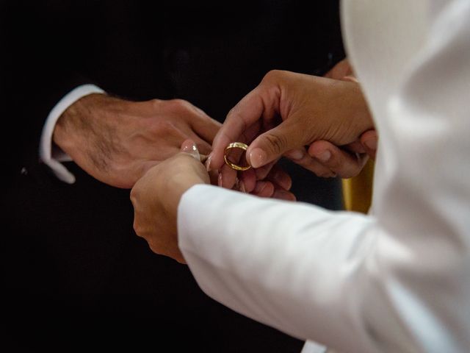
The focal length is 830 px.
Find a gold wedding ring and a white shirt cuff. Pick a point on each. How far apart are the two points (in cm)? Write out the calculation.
Gold wedding ring: pixel (231, 163), depth ≈ 63.9 cm
White shirt cuff: pixel (49, 130), depth ≈ 69.4 cm
Difference across the image ≈ 15.6 cm
Depth difference = 69.4 - 63.9 = 5.5 cm
Total distance = √(difference across the image² + depth difference²) = √(15.6² + 5.5²) = 16.5 cm
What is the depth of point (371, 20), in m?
0.44
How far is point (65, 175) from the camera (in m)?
0.72
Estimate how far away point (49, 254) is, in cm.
76.6
